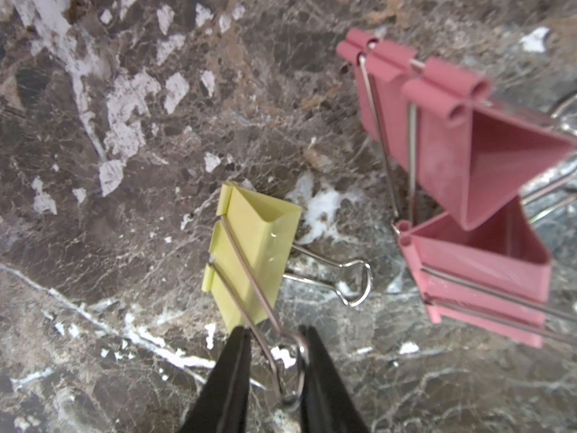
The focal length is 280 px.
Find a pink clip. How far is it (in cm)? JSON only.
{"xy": [497, 255], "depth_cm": 6.9}
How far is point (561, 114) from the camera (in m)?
0.09
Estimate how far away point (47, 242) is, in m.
0.15
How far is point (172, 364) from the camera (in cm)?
15.4
